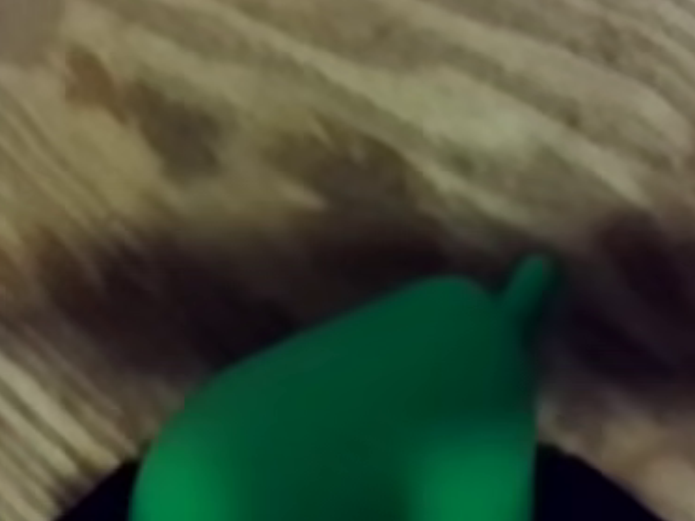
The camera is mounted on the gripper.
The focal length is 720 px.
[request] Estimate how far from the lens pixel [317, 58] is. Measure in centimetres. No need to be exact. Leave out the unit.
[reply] 15
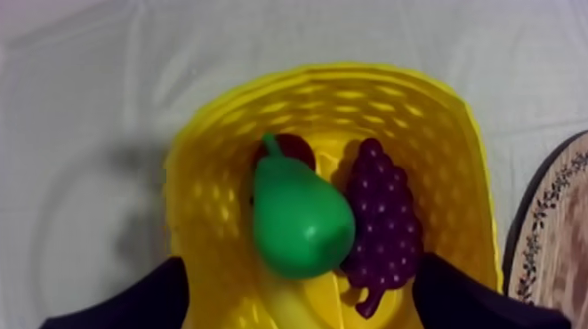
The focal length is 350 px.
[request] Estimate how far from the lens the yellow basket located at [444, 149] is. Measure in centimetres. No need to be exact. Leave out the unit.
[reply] 21
